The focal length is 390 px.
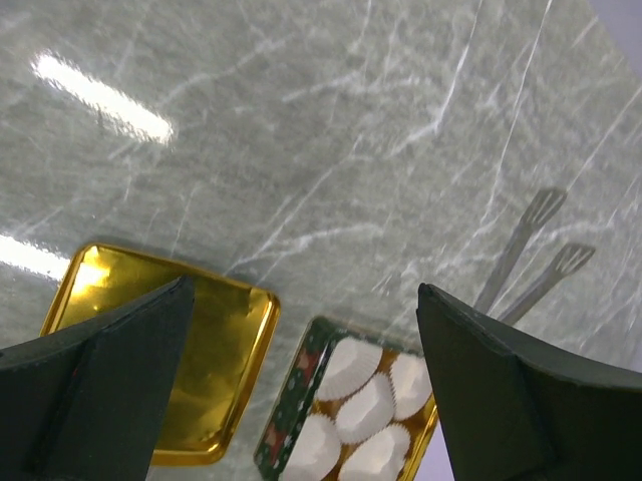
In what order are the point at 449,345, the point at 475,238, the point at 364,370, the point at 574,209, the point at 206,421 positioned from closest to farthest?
the point at 449,345, the point at 206,421, the point at 364,370, the point at 475,238, the point at 574,209

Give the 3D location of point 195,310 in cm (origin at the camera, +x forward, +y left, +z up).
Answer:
(34.2, 10.8, -5.9)

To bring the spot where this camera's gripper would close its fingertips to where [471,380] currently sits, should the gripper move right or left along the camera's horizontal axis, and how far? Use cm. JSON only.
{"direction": "right", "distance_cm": 4.4}

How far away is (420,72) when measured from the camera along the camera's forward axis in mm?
405

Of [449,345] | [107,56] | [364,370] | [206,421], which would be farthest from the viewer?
[364,370]

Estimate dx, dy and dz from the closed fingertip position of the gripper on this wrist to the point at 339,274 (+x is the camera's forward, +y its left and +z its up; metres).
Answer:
(0.255, -0.026, -0.014)

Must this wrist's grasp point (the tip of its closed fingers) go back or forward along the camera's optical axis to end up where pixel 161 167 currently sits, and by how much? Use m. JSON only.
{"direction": "forward", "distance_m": 0.164}

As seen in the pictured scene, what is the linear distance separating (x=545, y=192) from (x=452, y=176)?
17.0 centimetres

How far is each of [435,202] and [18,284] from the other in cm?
39.4

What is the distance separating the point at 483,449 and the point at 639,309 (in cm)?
80.9

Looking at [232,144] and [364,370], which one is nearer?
[232,144]

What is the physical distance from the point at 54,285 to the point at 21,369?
0.274 m

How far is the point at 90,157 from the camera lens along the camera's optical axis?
29.1 cm

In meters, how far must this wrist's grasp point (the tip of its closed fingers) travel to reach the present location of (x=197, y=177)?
0.214

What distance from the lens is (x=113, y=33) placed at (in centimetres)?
28.3

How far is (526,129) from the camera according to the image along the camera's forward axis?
0.487 m

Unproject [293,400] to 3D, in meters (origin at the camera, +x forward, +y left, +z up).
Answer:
(0.370, 0.025, -0.149)

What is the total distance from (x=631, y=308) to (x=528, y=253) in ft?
1.048

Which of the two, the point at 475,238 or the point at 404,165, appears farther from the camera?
the point at 475,238

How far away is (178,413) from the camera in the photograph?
353 mm

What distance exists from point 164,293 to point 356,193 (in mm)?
292

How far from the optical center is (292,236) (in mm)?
374

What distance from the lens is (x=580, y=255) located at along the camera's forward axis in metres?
0.584

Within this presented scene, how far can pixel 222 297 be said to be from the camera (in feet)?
1.149

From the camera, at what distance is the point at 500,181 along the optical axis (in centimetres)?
48.3

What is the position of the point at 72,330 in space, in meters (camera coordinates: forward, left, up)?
(0.092, 0.059, -0.021)

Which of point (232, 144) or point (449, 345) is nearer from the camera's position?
point (449, 345)
